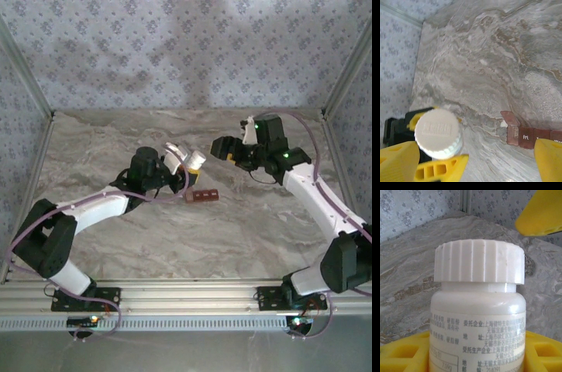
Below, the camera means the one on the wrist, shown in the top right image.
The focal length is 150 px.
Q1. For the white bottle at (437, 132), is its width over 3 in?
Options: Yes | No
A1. No

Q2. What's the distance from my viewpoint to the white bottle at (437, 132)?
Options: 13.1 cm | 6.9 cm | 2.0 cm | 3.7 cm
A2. 13.1 cm

